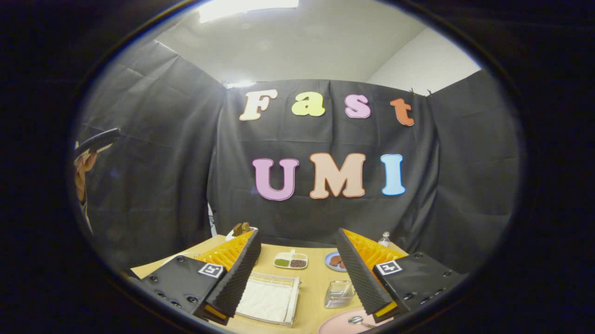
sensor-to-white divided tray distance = 61 centimetres
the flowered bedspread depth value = flowered bedspread not visible
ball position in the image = no ball in view
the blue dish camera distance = 60 centimetres
